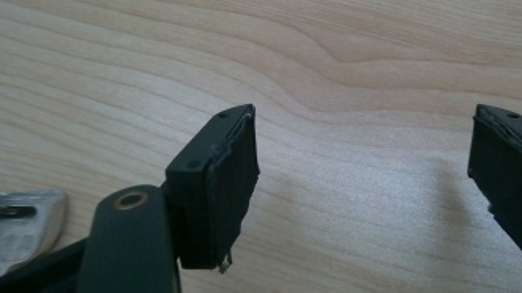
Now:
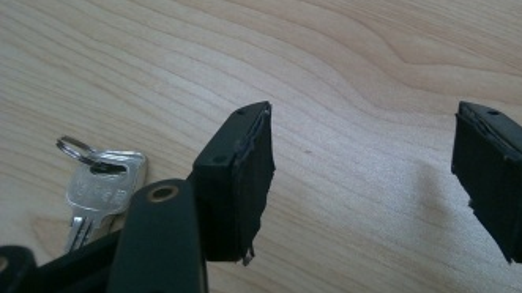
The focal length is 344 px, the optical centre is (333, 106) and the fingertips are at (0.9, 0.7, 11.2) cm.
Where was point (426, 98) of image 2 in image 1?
[363, 95]
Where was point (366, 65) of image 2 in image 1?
[300, 69]
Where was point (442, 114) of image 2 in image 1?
[381, 109]
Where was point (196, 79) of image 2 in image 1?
[121, 104]
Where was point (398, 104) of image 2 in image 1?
[334, 105]
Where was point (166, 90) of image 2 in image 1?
[88, 119]
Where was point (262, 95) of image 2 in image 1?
[193, 112]
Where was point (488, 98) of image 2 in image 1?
[425, 88]
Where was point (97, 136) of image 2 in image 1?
[9, 178]
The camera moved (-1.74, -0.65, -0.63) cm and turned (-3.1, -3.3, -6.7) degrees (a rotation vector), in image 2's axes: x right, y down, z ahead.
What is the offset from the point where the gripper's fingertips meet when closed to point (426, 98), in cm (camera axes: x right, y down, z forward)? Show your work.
Match in image 1: (363, 95)
Lens distortion: small
Corrected for the turn = (363, 95) rotated by (3.1, 3.3, 6.7) degrees = (385, 81)
Parallax in x = 385 - 426 = -41 px
Pixels from centre = 385 - 333 = 52 px
Depth = (focal length * move right - pixels from centre * move ahead) / parallax = (344 * (-1.74) - 52 * (-0.63)) / (-41) = (-598.56 - (-32.76)) / (-41) = -565.8 / (-41) = 13.8 cm
Right of the camera = (x - centre x) * depth / focal length = (426 - 333) * 13.8 / 344 = 3.7 cm
Down from the camera = (y - centre y) * depth / focal length = (98 - 106) * 13.8 / 344 = -0.3 cm
From the fingertips = (right, down, depth) - fingertips = (3.7, -0.3, 13.8) - (0.9, 0.7, 11.2) = (2.8, -1.0, 2.6) cm
Between the fingers? no
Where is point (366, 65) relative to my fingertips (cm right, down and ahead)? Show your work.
Match in image 1: (300, 69)
Lens distortion: small
Corrected for the turn = (300, 69) rotated by (3.1, 3.3, 6.7) degrees = (325, 48)
Parallax in x = 325 - 366 = -41 px
Pixels from centre = 325 - 333 = -8 px
Depth = (focal length * move right - pixels from centre * move ahead) / parallax = (344 * (-1.74) - (-8) * (-0.63)) / (-41) = (-598.56 - 5.04) / (-41) = -603.6 / (-41) = 14.7 cm
Right of the camera = (x - centre x) * depth / focal length = (366 - 333) * 14.7 / 344 = 1.4 cm
Down from the camera = (y - centre y) * depth / focal length = (65 - 106) * 14.7 / 344 = -1.8 cm
From the fingertips = (right, down, depth) - fingertips = (1.4, -1.8, 14.7) - (0.9, 0.7, 11.2) = (0.5, -2.5, 3.5) cm
Between the fingers? no
